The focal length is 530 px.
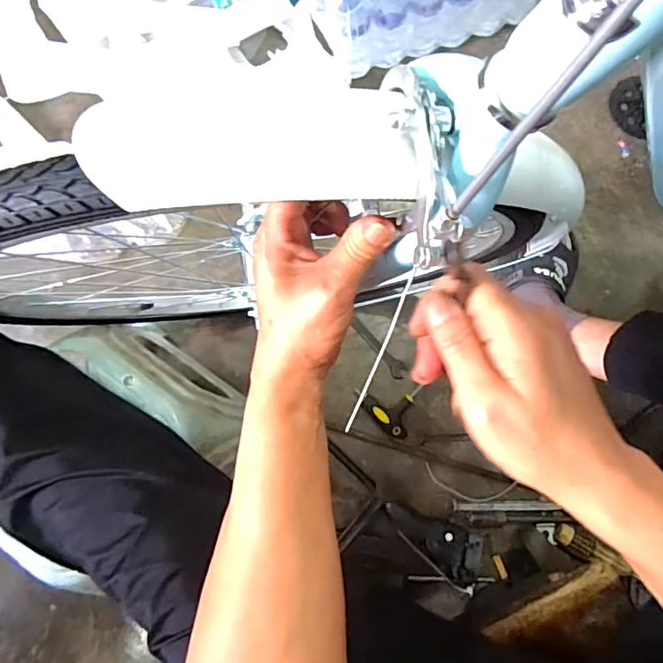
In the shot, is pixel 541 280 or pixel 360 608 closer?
pixel 360 608

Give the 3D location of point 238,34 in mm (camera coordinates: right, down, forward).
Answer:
(-157, -515, 902)

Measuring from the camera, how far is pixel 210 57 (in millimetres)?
910

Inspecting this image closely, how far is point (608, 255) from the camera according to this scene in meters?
0.809

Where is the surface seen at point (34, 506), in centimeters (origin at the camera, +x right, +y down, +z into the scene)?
(-25.9, 15.2, 51.8)

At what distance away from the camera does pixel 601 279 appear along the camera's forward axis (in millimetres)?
805

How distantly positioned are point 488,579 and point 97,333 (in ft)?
1.973

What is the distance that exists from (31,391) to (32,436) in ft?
0.177

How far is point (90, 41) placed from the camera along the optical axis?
919 mm

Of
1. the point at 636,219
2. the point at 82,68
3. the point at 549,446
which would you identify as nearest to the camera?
the point at 549,446

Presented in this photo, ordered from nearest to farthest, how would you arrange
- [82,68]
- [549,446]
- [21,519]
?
[549,446] → [21,519] → [82,68]

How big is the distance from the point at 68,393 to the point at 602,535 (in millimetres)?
524

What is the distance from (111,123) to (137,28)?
0.837 m

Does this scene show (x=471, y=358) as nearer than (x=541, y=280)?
Yes

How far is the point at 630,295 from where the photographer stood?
0.794 m

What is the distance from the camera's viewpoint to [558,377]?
251 mm

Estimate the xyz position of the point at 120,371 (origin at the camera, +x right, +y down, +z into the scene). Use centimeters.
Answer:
(-22.8, 4.0, 62.2)

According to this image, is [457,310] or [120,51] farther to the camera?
[120,51]

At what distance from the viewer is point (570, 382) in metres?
0.252

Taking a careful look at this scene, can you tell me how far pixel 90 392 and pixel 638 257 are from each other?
0.799 m

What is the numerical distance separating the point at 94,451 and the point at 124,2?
791mm

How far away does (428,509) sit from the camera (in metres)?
0.760

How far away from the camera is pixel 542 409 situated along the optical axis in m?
0.244
